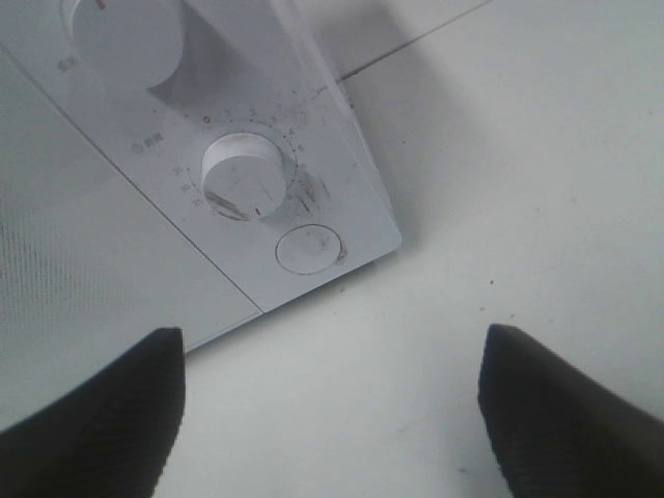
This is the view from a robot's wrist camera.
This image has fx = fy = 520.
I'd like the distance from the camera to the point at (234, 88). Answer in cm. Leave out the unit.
21.3

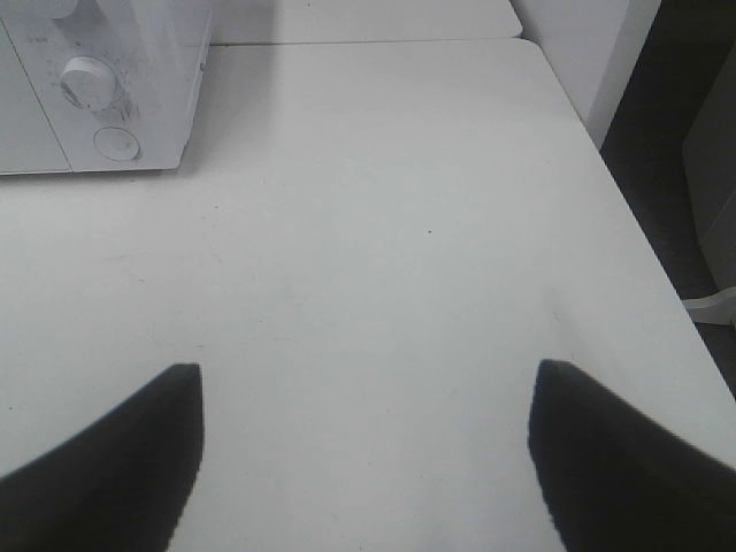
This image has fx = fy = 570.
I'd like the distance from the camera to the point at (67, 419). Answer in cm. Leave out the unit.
37.6

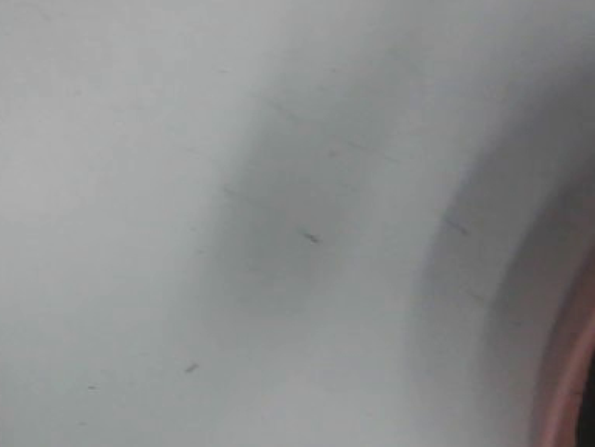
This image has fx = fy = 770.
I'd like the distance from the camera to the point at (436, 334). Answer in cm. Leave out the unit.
23.7

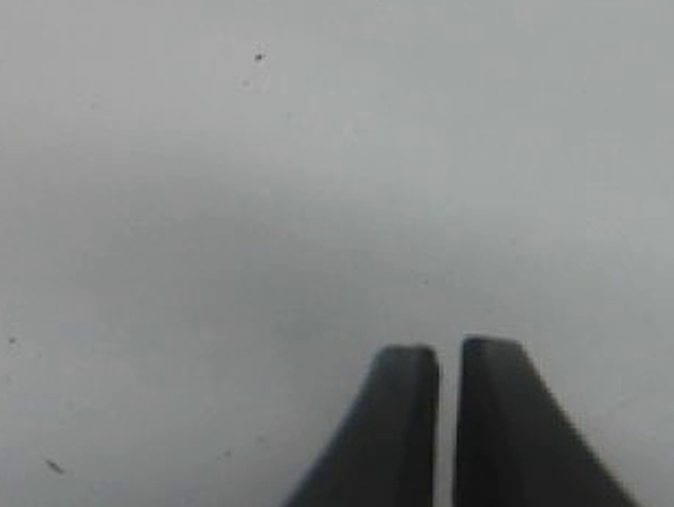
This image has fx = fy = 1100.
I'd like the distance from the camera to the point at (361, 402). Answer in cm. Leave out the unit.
10.2

